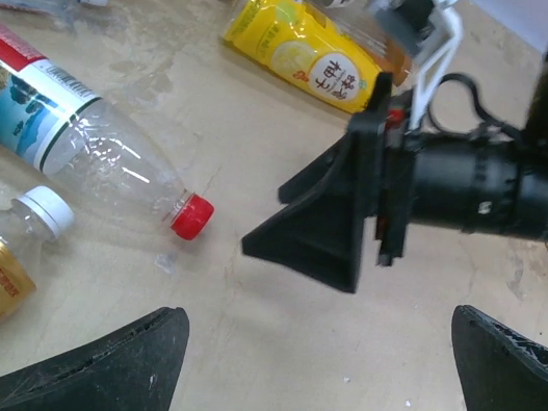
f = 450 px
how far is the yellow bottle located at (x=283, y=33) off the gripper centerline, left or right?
4.2 centimetres to the left
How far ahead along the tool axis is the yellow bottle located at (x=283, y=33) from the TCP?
about 31.0 centimetres
